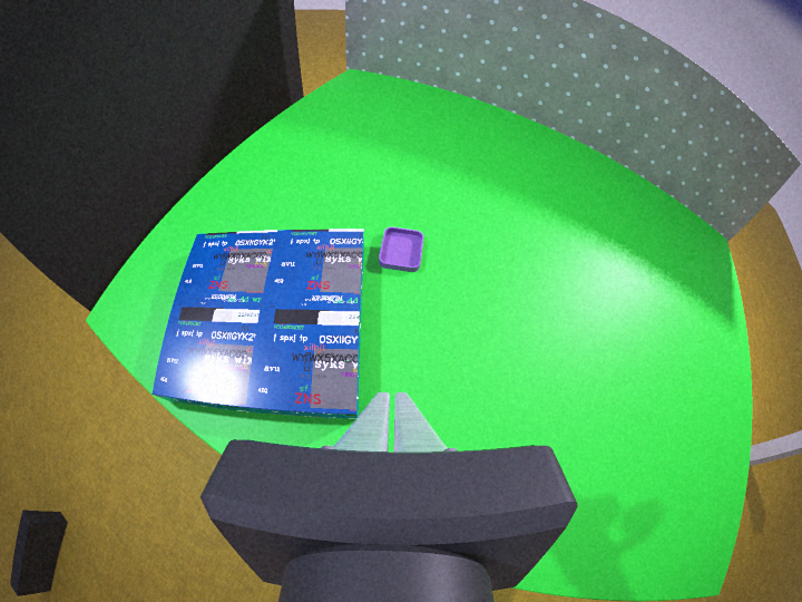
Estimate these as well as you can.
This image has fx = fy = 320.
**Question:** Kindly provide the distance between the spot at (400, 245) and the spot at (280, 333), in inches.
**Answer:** 8.1

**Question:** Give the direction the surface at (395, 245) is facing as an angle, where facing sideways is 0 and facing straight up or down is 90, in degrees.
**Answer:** 90

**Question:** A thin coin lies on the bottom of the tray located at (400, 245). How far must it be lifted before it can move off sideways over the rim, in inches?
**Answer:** 0.3

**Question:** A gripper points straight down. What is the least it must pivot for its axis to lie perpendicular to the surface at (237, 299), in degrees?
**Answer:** 0

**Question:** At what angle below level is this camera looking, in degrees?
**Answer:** 62

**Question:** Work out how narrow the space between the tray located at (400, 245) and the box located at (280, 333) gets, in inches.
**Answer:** 0.8

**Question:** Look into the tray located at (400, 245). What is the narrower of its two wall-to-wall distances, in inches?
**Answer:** 2.0

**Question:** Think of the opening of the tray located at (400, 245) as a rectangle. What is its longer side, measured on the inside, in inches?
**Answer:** 2.4

